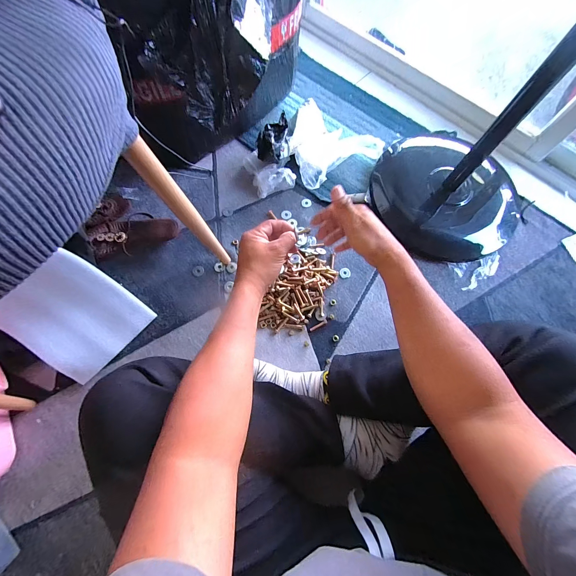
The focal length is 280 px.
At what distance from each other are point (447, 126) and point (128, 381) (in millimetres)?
941

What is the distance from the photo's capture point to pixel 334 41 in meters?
0.888

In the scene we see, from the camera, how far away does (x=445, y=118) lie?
0.783 metres

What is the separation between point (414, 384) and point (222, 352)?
0.839 ft

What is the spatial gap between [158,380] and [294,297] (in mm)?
322

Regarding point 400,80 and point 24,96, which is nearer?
point 24,96

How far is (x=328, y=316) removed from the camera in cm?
60.5

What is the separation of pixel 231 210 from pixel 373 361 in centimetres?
48.2

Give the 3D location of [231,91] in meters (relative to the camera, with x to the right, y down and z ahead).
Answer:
(-0.107, -0.368, 0.522)

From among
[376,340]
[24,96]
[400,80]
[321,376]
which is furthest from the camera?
[400,80]

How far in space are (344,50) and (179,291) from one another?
0.914 meters

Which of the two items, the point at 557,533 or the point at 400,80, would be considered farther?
the point at 400,80

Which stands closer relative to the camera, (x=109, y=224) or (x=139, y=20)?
(x=139, y=20)

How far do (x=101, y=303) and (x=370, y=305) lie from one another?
1.834 feet

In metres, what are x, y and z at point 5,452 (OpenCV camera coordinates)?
(-0.500, 0.292, 0.494)

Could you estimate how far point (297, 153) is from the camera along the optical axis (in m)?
0.665

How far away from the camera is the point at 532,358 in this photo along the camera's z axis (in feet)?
1.188

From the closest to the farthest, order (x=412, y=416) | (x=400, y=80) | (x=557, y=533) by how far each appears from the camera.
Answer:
(x=557, y=533), (x=412, y=416), (x=400, y=80)

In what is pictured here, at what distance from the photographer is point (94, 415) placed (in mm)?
318

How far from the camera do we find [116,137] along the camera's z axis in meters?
0.289

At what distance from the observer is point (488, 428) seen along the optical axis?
0.285 meters

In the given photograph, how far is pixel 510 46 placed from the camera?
1.283m

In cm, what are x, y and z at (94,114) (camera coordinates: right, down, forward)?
(-18.1, -16.2, 26.1)
